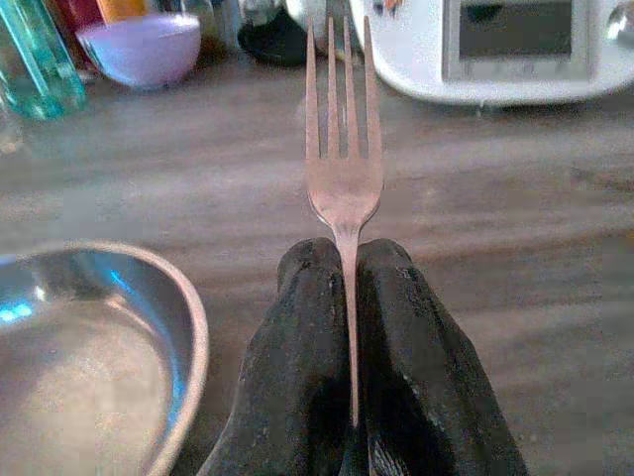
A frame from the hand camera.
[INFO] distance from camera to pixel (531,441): 13.6 centimetres
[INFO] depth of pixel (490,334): 17.0 centimetres
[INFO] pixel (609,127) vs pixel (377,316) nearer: Pixel (377,316)
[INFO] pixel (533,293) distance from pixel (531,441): 7.2 centimetres
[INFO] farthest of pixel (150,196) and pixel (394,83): Pixel (394,83)
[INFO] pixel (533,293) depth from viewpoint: 18.7 centimetres
